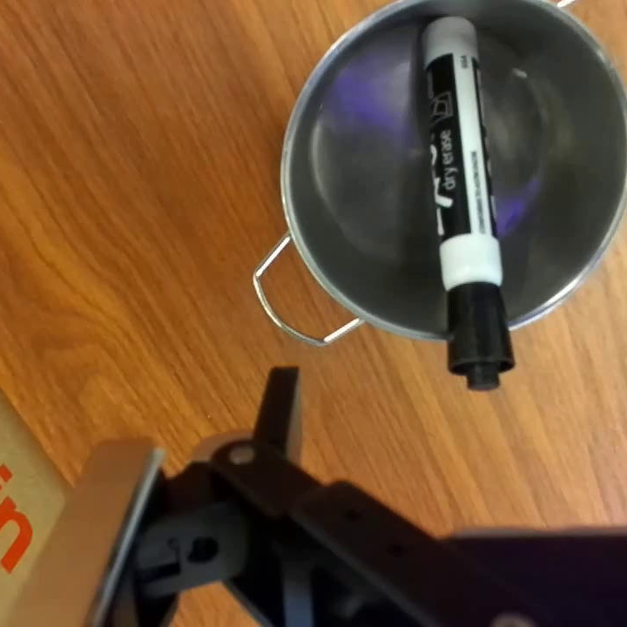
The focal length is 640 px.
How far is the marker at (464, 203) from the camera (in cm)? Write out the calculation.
True size: about 1.6 cm
Opposite edges: (436, 206), (491, 202)
Size in pixels = sqrt((491 - 436)^2 + (206 - 202)^2) = 55 px
Distance from the camera = focal length * true size / size in pixels = 640 * 1.6 / 55 = 18.6 cm
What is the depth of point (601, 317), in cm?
26.5
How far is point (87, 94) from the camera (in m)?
0.23
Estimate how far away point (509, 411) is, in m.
0.28
